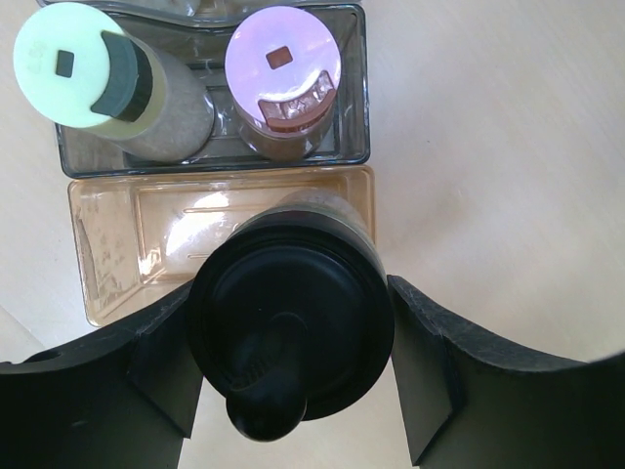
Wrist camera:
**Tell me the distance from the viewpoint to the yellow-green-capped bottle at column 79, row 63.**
14.4 centimetres

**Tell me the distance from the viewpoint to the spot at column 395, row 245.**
27.7 centimetres

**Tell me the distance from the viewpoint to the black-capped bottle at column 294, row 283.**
10.4 centimetres

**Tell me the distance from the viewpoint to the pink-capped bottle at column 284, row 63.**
14.9 centimetres

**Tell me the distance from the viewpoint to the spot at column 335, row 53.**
15.0 centimetres

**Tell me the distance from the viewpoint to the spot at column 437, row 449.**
8.5 centimetres

